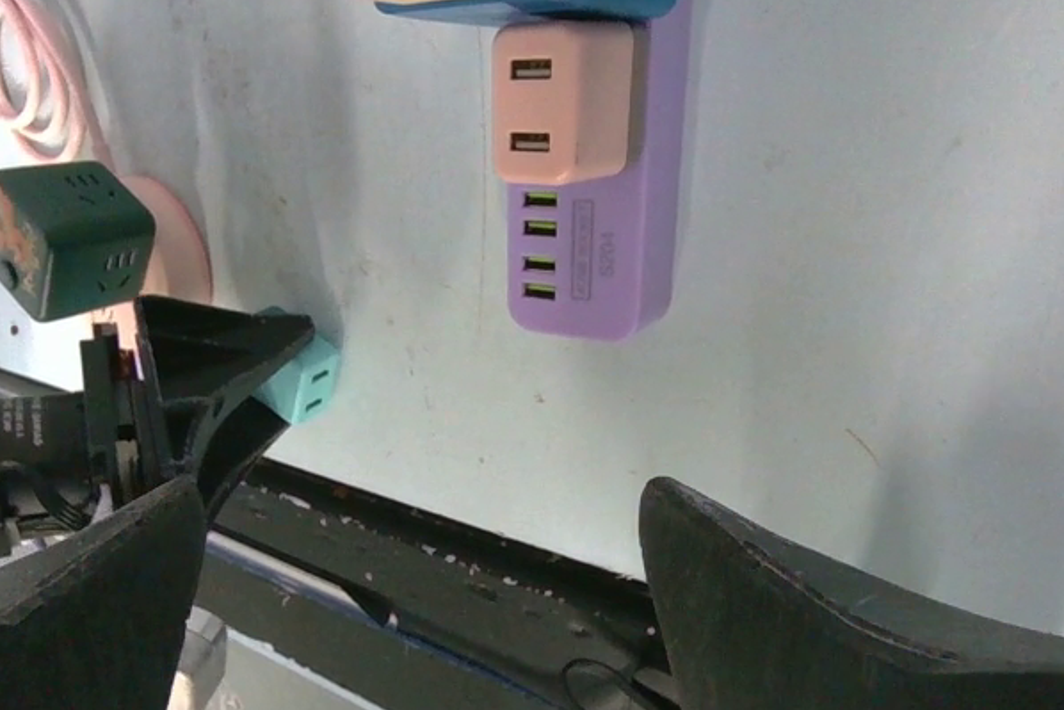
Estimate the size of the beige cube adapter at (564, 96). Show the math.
Physical size ≈ 3.9 cm
Endpoints: (564, 22), (564, 182)
Size in the image = 182 - 22 = 160 px
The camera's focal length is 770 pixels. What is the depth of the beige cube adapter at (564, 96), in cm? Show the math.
Distance = focal length * physical size / size in the image = 770 * 3.9 / 160 = 18.8 cm
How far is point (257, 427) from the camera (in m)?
0.371
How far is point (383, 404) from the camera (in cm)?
37.1
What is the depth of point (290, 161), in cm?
35.5
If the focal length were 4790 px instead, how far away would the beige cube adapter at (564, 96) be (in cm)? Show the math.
Distance = focal length * physical size / size in the image = 4790 * 3.9 / 160 = 116.8 cm
